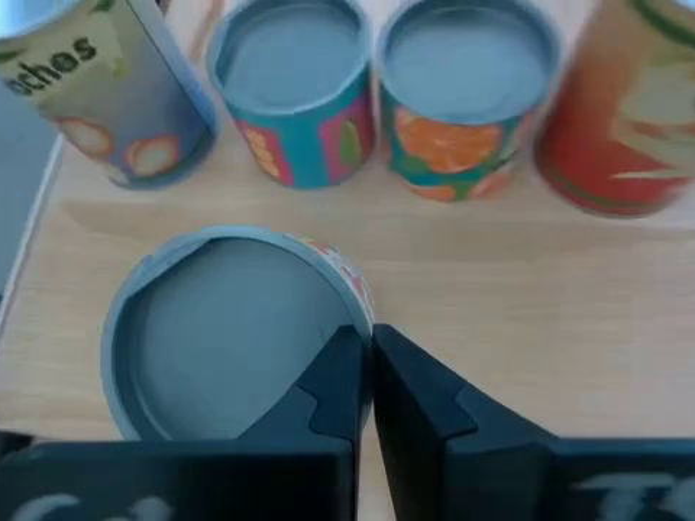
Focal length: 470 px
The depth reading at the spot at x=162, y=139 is 19.9cm.
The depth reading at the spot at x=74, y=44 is 14.6cm.
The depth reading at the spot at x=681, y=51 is 12.6cm.
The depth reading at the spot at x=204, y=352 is 11.5cm.
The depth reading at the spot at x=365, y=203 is 21.6cm.
